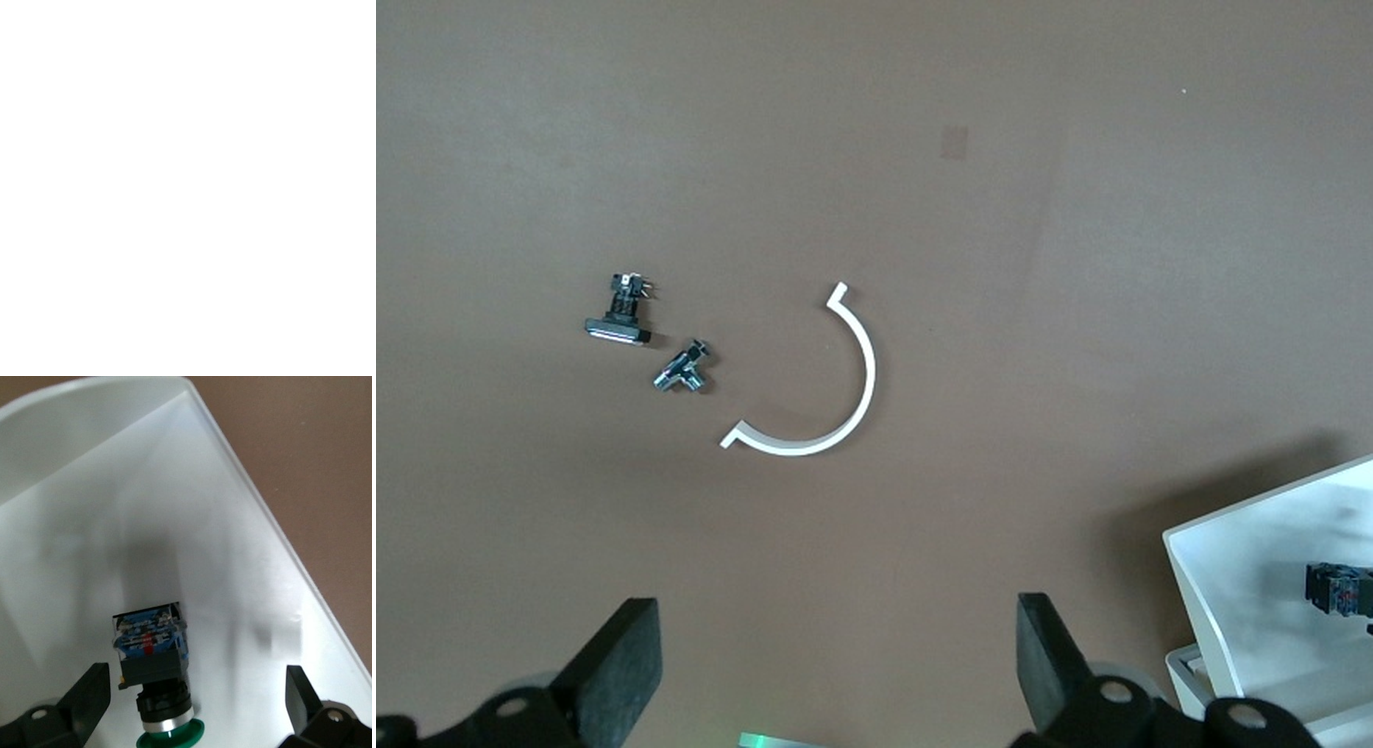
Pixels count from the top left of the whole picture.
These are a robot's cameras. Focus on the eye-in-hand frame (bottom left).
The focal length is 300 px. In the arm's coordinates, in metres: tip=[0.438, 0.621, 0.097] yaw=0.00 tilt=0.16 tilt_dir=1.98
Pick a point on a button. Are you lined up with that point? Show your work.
Button: at (154, 674)
Where the gripper would land: (205, 659)
Offset right in the image ≈ -0.025 m
Offset up in the image ≈ 0.000 m
Image right, in the arm's axes = (cos(yaw), sin(yaw)) = (cos(0.00), sin(0.00)) = (1.000, 0.000)
Image up, in the arm's axes = (-sin(yaw), cos(yaw)) = (0.000, 1.000)
Move = offset right × image right + offset up × image up = -0.025 × (1.000, 0.000) + 0.000 × (0.000, 1.000) = (-0.025, 0.000) m
Goal = tip + move = (0.438, 0.621) + (-0.025, 0.000) = (0.413, 0.621) m
Distance to move = √((-0.025)² + 0.000²) = 0.025 m
Lined up (within 0.02 m)? 0.025 ≥ 0.02, so no
